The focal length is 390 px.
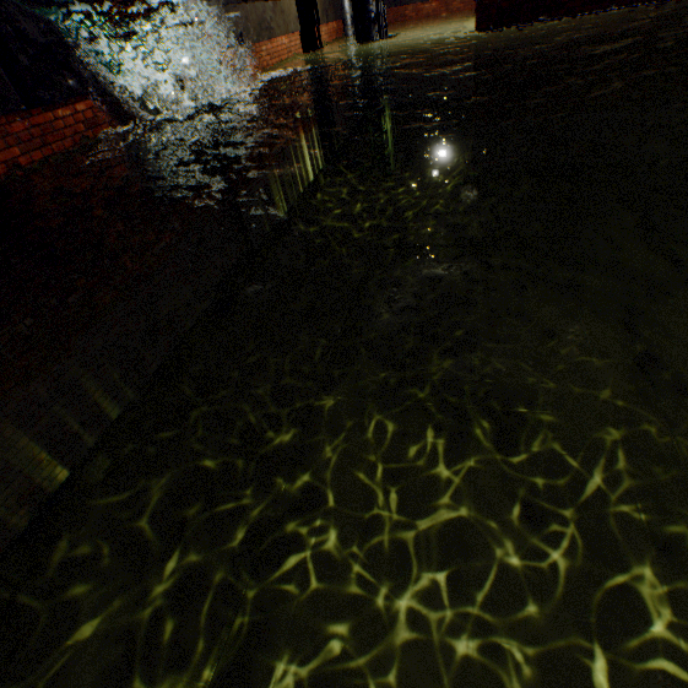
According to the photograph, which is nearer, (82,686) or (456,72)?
(82,686)

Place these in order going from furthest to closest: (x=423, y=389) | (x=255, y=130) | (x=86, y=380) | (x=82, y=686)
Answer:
1. (x=255, y=130)
2. (x=423, y=389)
3. (x=86, y=380)
4. (x=82, y=686)

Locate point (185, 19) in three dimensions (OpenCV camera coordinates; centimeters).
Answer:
(-262, -542, 665)

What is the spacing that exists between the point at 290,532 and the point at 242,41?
941 centimetres

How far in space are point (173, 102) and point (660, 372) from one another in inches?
351

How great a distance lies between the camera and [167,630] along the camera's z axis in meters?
4.26

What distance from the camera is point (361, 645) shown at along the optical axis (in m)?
4.09

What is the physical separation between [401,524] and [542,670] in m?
1.91

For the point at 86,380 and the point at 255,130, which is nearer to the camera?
the point at 86,380

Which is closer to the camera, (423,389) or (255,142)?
(423,389)

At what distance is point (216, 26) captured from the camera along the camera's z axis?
24.3ft

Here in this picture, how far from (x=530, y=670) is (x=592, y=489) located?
2.15 meters

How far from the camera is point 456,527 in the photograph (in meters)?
4.78

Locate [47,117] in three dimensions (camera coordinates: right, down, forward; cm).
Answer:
(-341, -263, 469)

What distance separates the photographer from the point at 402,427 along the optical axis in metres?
5.85

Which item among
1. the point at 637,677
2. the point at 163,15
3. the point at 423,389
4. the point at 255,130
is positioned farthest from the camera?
the point at 255,130

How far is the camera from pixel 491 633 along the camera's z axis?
3.95m

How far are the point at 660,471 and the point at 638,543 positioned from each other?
39.3 inches

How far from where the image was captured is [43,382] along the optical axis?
476cm

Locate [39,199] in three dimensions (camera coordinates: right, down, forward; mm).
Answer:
(-3458, -1657, 4648)

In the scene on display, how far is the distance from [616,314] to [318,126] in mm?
10373

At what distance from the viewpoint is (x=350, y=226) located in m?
11.0

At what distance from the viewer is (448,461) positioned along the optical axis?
5409 millimetres
